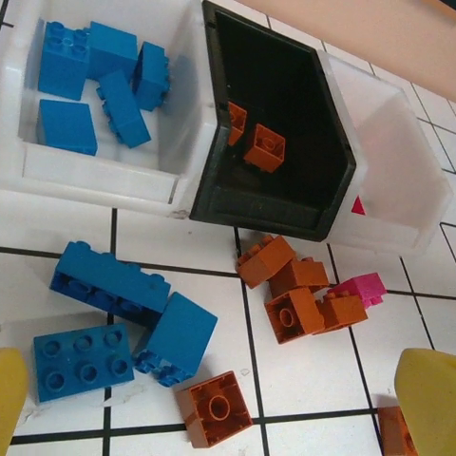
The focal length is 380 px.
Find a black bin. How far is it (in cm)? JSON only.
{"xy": [282, 217], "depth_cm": 28.7}
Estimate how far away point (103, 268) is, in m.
0.210
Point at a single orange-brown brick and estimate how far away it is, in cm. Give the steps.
Position in the image: (215, 408)
Edge pixels: (184, 422), (243, 400)
Span in the image = √((243 − 184)² + (422 − 400)²) = 63 px
True span ≈ 3.6 cm
Distance = focal length × true span / span in the image = 380 × 3.6 / 63 = 21.7 cm
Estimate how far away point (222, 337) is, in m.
0.257
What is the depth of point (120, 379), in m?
0.196
